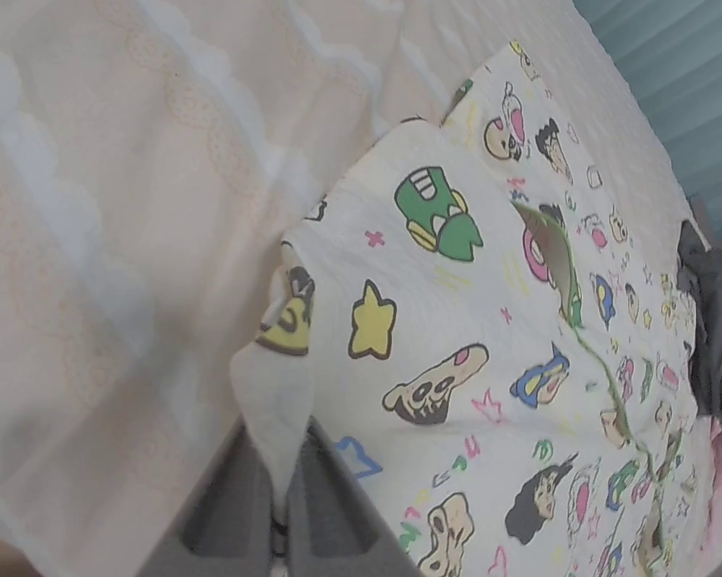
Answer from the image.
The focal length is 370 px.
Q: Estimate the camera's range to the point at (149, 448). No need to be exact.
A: 10 cm
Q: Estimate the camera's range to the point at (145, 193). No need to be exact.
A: 10 cm
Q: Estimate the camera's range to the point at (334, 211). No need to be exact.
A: 14 cm
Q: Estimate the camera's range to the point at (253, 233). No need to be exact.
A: 12 cm
